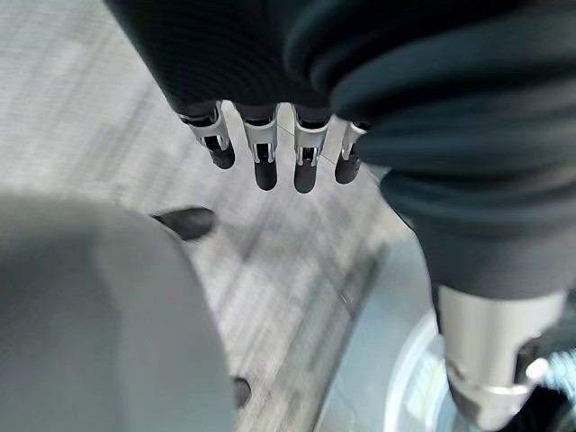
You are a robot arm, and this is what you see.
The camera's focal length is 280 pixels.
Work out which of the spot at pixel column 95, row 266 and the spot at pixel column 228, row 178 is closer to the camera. the spot at pixel column 95, row 266
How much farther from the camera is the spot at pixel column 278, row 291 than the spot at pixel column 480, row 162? approximately 48.5 centimeters
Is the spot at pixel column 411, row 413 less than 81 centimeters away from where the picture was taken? yes
